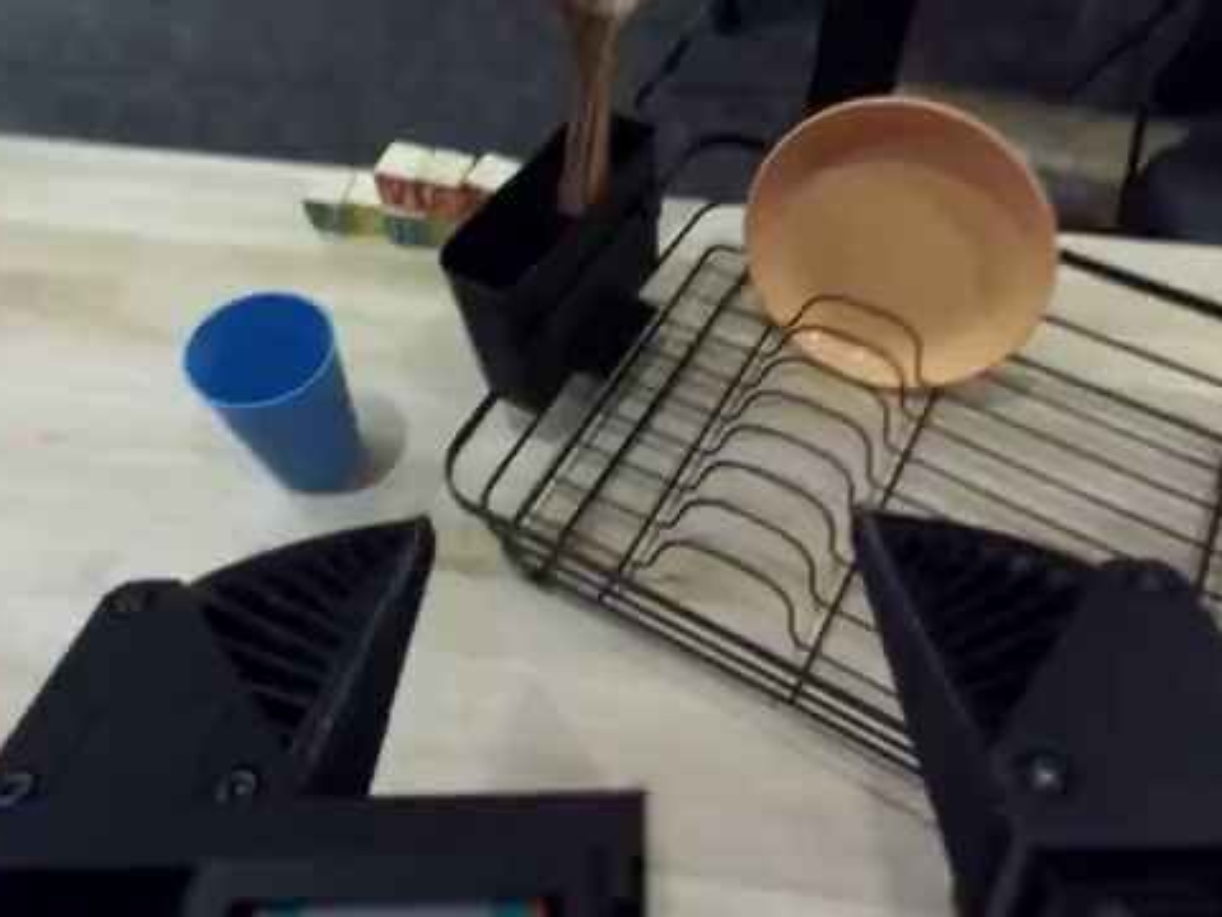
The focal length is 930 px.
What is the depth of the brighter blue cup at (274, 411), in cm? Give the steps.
True size ≈ 11.3 cm
Edge pixels: (244, 296), (296, 491)
Apparent size = √((296 - 244)² + (491 - 296)²) = 202 px
Depth = focal length · true size / apparent size = 930 · 11.3 / 202 = 52.0 cm
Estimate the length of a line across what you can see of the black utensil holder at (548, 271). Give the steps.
True size ≈ 14.6 cm
Edge pixels: (479, 355), (655, 179)
Apparent size = √((655 - 479)² + (355 - 179)²) = 249 px
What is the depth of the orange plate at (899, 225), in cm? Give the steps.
True size ≈ 17.2 cm
Edge pixels: (747, 241), (1055, 241)
Apparent size = 1055 - 747 = 308 px
Depth = focal length · true size / apparent size = 930 · 17.2 / 308 = 51.9 cm
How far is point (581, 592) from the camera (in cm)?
50.9
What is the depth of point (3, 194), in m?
0.69
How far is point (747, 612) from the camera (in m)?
0.50
